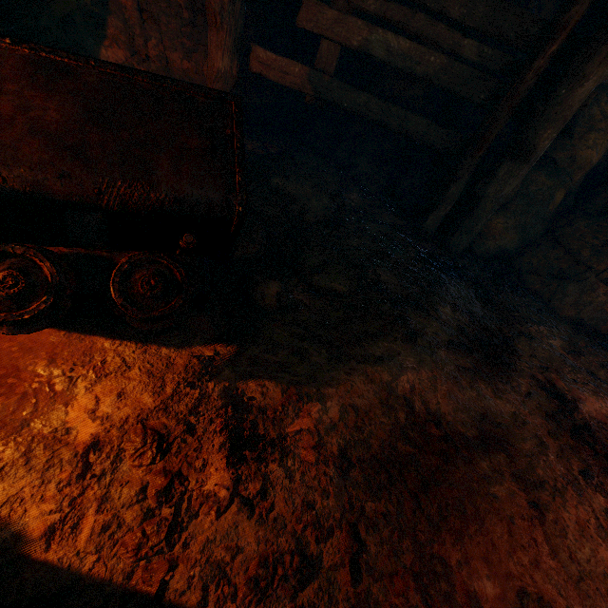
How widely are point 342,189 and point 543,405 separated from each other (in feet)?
10.9

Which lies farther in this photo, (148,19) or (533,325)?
(148,19)

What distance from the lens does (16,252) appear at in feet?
4.50

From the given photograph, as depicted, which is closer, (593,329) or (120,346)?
(120,346)

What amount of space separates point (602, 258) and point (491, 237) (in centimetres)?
133

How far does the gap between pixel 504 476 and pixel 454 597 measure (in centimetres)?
89

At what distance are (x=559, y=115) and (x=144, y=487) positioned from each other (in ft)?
14.5

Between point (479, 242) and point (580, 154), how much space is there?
1.59 metres

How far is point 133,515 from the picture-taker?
1.42 metres

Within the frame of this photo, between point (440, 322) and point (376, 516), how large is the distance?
69.7 inches

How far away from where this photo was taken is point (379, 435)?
1.99 m

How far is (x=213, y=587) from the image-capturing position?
130 cm

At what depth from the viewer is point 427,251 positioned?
3891mm

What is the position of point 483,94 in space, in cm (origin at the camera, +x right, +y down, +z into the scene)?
(186, -217, 315)

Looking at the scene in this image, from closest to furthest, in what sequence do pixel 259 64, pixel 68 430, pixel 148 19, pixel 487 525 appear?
pixel 68 430
pixel 487 525
pixel 259 64
pixel 148 19

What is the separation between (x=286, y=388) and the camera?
6.56 feet

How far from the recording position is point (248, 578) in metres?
1.35

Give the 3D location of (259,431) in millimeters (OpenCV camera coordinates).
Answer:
(-258, 747, 1777)

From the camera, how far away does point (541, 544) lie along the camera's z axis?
184 centimetres

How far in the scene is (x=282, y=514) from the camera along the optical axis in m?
1.56

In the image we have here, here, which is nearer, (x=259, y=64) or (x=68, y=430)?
(x=68, y=430)

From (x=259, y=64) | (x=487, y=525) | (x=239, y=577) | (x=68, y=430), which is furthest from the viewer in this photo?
(x=259, y=64)

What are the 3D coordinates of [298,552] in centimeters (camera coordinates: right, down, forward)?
(-2, 119, 145)
